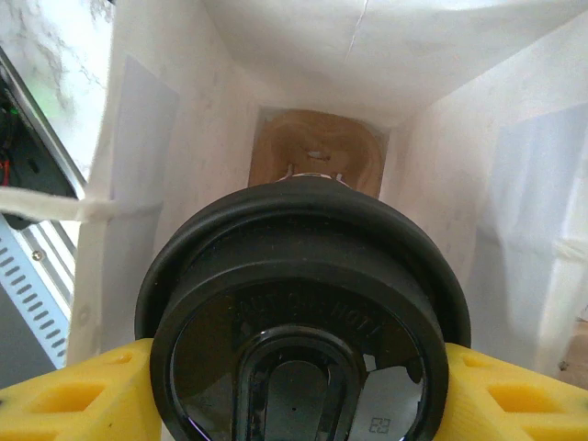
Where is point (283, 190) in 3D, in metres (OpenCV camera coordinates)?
(-0.002, -0.007, 0.082)

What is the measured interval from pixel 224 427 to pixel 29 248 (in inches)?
15.00

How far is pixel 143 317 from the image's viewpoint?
9.2 cm

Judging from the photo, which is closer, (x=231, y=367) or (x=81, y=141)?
(x=231, y=367)

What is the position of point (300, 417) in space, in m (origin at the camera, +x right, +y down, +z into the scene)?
(0.001, 0.043, 0.080)

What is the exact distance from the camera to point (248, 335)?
0.08m

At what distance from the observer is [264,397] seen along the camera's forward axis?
0.258 feet

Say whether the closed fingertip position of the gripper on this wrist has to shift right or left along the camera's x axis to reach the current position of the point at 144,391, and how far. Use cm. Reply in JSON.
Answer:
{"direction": "left", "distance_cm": 3.4}

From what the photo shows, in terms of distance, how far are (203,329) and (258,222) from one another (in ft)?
0.09

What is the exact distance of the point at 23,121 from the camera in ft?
1.15

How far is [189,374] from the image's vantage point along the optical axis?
7.9 cm

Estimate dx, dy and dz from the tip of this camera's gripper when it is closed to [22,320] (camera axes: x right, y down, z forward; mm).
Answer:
(-283, 65, 281)

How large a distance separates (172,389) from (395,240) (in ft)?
0.20

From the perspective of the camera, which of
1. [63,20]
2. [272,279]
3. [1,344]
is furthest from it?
[1,344]

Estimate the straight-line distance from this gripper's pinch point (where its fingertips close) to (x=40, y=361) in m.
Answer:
0.41

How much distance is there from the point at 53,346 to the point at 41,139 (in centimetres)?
21.3

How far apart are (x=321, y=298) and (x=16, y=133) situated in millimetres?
402

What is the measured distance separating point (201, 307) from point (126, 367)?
22mm

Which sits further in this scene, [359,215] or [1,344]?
[1,344]

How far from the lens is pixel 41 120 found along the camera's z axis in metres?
0.35

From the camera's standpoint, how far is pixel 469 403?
0.07 metres

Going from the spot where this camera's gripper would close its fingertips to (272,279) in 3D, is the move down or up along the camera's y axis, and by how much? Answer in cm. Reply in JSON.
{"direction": "up", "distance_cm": 2.5}

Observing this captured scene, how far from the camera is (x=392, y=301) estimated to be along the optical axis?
7.1 cm

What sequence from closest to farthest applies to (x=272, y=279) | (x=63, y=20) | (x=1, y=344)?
(x=272, y=279)
(x=63, y=20)
(x=1, y=344)

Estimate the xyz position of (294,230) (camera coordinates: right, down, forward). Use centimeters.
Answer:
(0.0, 0.1, 7.9)

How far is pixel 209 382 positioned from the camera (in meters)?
0.08

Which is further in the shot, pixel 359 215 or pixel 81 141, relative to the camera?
pixel 81 141
